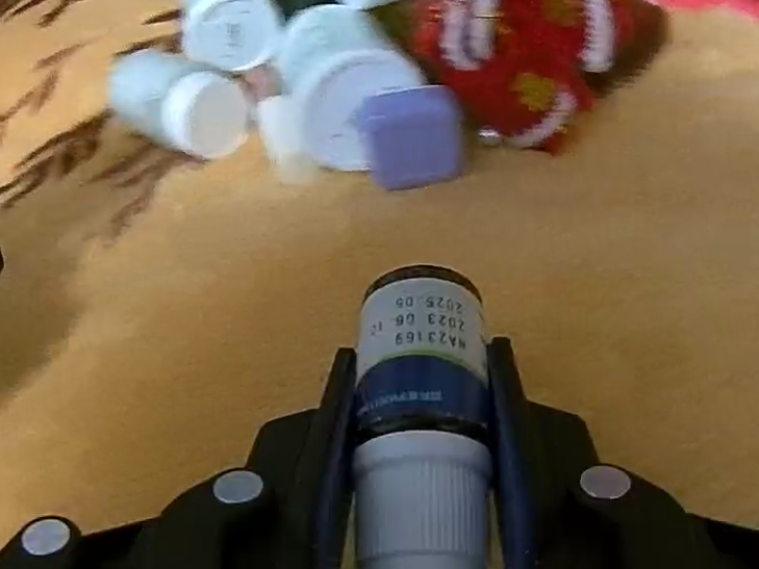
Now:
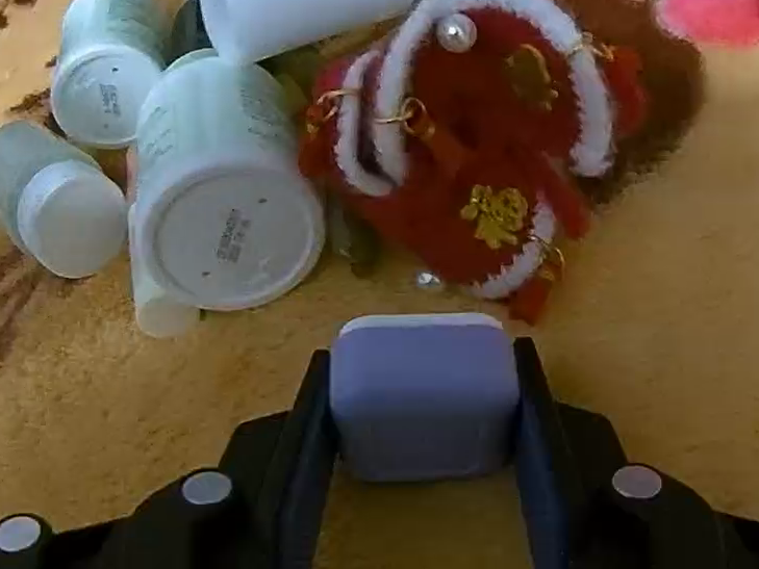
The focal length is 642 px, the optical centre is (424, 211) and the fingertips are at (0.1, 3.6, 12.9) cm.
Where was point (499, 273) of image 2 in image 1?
[532, 129]
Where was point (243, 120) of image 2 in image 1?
[369, 38]
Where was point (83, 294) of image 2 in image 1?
[217, 168]
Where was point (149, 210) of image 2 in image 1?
[309, 85]
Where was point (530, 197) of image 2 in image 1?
[557, 82]
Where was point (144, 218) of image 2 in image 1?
[303, 93]
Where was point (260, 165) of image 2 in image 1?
[388, 60]
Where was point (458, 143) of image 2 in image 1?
[516, 42]
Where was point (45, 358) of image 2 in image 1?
[189, 212]
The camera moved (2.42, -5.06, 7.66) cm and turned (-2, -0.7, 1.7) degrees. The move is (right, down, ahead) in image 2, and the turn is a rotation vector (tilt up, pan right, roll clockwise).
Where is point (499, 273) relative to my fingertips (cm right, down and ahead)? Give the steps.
Same point in image 1: (532, 129)
Lens distortion: small
Corrected for the turn = (532, 129) rotated by (2, 0.7, -1.7) degrees = (538, 103)
Shift in y = 103 - 273 = -170 px
Pixels from centre = 103 - 211 = -108 px
Depth = (focal length * move down - pixels from centre * move ahead) / shift = (642 * (-5.06) - (-108) * 7.66) / (-170) = (-3248.52 - (-827.28)) / (-170) = -2421.24 / (-170) = 14.2 cm
Right of the camera = (x - centre x) * depth / focal length = (499 - 424) * 14.2 / 642 = 1.7 cm
Down from the camera = (y - centre y) * depth / focal length = (273 - 211) * 14.2 / 642 = 1.4 cm
Offset = (right, down, depth) - fingertips = (1.7, 1.4, 14.2) - (0.1, 3.6, 12.9) = (1.6, -2.2, 1.3) cm
Would the fingertips close on that exact spot? no
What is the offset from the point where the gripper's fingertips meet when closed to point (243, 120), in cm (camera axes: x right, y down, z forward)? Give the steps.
Same point in image 1: (369, 38)
Lens distortion: small
Corrected for the turn = (369, 38) rotated by (2, 0.7, -1.7) degrees = (371, 16)
Shift in x = 371 - 243 = 128 px
Pixels from centre = 371 - 424 = -53 px
Depth = (focal length * move right - pixels from centre * move ahead) / shift = (642 * 2.42 - (-53) * 7.66) / 128 = (1553.64 - (-405.98)) / 128 = 1959.62 / 128 = 15.3 cm
Right of the camera: about -4.5 cm
Down from the camera: about -2.2 cm
Offset = (right, down, depth) - fingertips = (-4.5, -2.2, 15.3) - (0.1, 3.6, 12.9) = (-4.6, -5.8, 2.4) cm
Would the fingertips close on that exact spot? no
